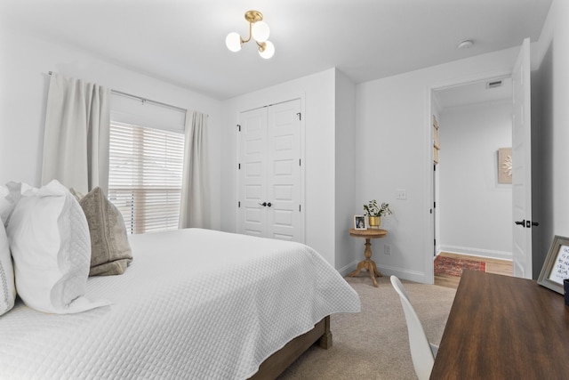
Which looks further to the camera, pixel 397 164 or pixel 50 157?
pixel 397 164

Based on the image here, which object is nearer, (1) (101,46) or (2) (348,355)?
(2) (348,355)

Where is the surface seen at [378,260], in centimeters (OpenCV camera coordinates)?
(124, 93, 367)

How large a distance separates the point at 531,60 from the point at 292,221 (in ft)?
9.85

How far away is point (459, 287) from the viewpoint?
4.15 ft

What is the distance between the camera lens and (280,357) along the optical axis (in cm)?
155

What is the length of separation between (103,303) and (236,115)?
3738mm

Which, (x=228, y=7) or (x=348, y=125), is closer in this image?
(x=228, y=7)

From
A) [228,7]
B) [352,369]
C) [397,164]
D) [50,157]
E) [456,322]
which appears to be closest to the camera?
[456,322]

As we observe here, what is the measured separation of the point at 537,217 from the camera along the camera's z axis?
2574 millimetres

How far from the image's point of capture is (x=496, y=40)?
268 centimetres

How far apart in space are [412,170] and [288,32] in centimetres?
212

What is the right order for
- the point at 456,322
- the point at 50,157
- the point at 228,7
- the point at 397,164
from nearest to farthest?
the point at 456,322 < the point at 228,7 < the point at 50,157 < the point at 397,164

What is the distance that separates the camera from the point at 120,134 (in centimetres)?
335

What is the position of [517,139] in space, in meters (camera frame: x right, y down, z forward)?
(2.02, -0.44, 2.41)

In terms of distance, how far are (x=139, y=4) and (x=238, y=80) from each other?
161cm

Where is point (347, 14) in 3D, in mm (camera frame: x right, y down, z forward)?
(524, -1465, 2320)

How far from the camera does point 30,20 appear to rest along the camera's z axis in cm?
243

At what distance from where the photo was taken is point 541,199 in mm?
2475

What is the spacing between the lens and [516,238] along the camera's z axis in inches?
97.4

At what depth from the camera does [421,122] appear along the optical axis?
3324 mm

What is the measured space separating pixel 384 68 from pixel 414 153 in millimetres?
1090

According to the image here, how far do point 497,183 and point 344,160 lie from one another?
2924 millimetres
